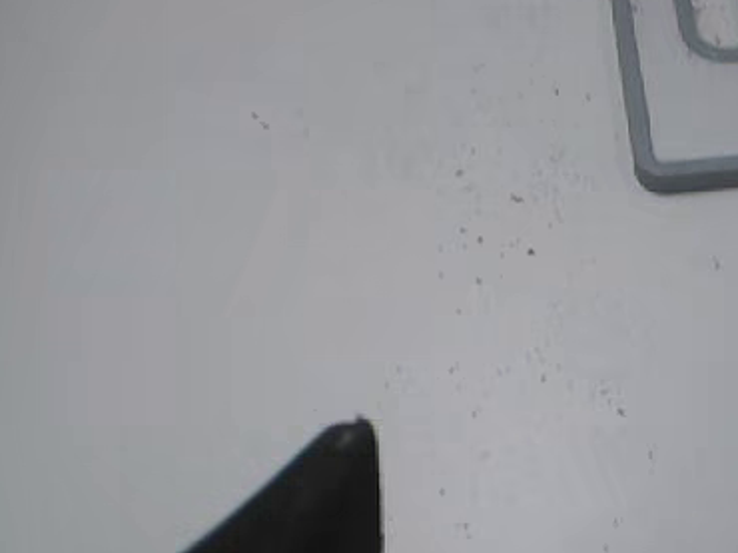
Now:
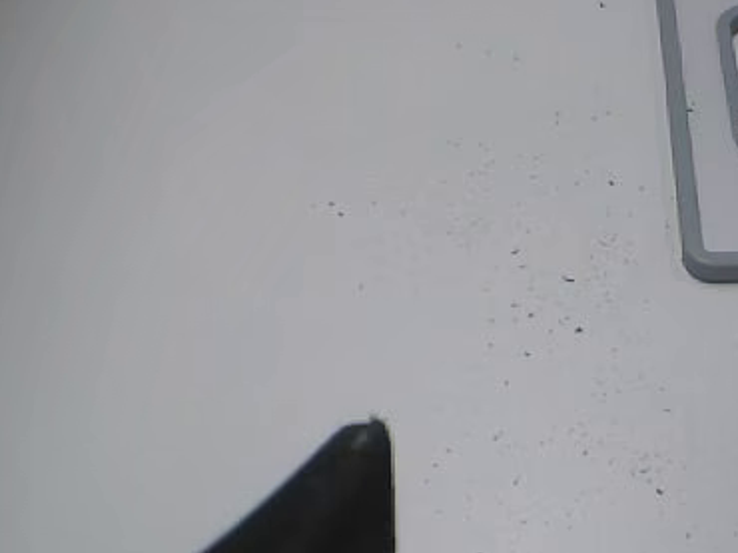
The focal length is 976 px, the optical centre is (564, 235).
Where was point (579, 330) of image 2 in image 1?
[531, 252]
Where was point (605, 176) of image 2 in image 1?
[548, 85]
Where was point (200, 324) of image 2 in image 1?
[134, 274]
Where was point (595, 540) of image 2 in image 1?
[560, 467]
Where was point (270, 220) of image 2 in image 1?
[198, 157]
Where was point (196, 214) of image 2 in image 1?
[118, 156]
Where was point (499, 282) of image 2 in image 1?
[445, 207]
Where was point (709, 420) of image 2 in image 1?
[668, 336]
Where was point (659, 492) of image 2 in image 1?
[621, 414]
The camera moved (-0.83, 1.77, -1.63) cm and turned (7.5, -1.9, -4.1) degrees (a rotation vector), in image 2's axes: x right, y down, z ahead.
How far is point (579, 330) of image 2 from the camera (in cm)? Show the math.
Same point in image 1: (531, 252)
Lens distortion: small
With the camera's turn undone = (531, 252) rotated by (-7.5, 1.9, 4.1) degrees = (557, 379)
Parallax in y = 379 - 330 = 49 px
Pixels from centre = 379 - 235 = 144 px
Depth = (focal length * move down - pixels from centre * move ahead) / parallax = (976 * 1.77 - 144 * (-1.63)) / 49 = (1727.52 - (-234.72)) / 49 = 1962.24 / 49 = 40.0 cm
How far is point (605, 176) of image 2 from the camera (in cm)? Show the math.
Same point in image 1: (548, 85)
Lens distortion: small
With the camera's turn undone = (548, 85) rotated by (-7.5, 1.9, 4.1) degrees = (586, 214)
Parallax in y = 214 - 176 = 38 px
Pixels from centre = 214 - 235 = -21 px
Depth = (focal length * move down - pixels from centre * move ahead) / parallax = (976 * 1.77 - (-21) * (-1.63)) / 38 = (1727.52 - 34.23) / 38 = 1693.29 / 38 = 44.6 cm
